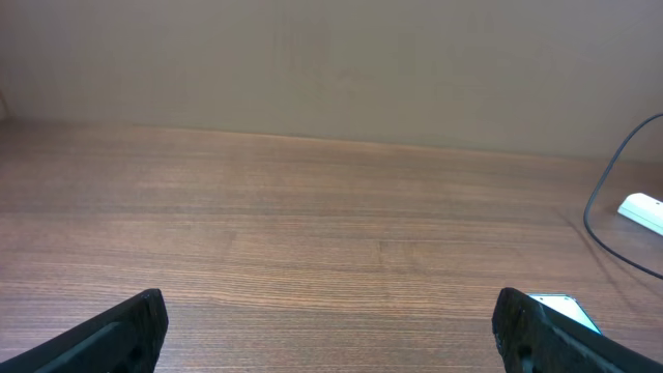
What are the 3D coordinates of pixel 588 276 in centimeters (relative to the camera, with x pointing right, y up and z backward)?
(28.7, -9.9, -37.2)

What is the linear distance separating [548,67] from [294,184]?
48.1 centimetres

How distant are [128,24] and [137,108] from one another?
0.14 metres

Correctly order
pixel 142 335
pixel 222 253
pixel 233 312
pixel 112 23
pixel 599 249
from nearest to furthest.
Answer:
pixel 142 335
pixel 233 312
pixel 222 253
pixel 599 249
pixel 112 23

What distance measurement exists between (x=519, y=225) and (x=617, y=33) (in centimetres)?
38.7

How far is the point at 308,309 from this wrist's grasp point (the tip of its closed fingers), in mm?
222

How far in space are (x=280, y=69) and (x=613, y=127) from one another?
2.087ft

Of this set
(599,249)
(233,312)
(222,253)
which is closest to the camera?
(233,312)

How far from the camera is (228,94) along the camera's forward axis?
1.919ft

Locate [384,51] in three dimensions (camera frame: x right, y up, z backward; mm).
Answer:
(87, 224, -553)

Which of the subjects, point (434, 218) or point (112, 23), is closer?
point (434, 218)

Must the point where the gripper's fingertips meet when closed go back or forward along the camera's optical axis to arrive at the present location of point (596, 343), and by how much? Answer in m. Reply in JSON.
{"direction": "back", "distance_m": 0.032}

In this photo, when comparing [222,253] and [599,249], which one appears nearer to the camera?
[222,253]

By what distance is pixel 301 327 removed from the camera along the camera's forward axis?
11.25 inches

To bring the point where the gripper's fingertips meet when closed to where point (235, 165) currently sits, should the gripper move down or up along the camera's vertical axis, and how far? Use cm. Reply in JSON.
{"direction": "up", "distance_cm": 6.7}

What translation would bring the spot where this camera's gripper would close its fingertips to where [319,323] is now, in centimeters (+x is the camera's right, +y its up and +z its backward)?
(-1.0, -8.4, -19.5)

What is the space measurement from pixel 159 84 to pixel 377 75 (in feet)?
1.23

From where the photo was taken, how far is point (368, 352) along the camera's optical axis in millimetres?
271

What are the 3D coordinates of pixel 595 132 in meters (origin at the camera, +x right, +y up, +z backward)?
(0.506, 0.106, -0.640)

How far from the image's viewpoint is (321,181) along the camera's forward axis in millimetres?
495

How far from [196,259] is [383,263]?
0.641ft

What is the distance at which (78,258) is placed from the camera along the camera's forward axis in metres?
0.33

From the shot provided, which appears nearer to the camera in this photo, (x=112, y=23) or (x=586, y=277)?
(x=586, y=277)

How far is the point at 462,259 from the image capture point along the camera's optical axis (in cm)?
37.7

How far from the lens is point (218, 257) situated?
0.35 meters

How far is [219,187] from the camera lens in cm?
46.0

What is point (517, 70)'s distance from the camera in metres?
0.57
